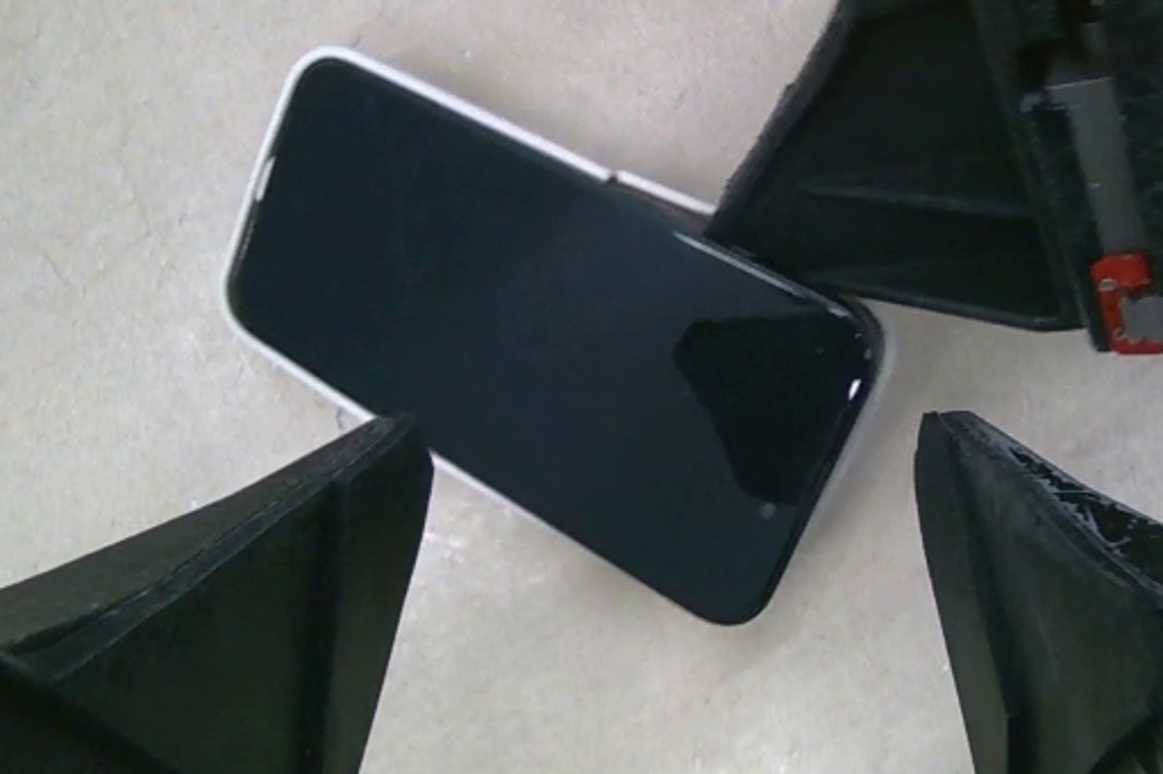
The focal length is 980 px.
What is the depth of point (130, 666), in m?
0.073
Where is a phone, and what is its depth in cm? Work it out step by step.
Location: (466, 284)
Edge pixels: (452, 466), (625, 176)
Apparent span = √((625 − 452)² + (466 − 176)²) = 338 px
True span ≈ 7.4 cm
Depth = focal length × true span ÷ apparent span = 980 × 7.4 ÷ 338 = 21.5 cm
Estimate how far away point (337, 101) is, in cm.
21.8
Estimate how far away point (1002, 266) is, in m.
0.167
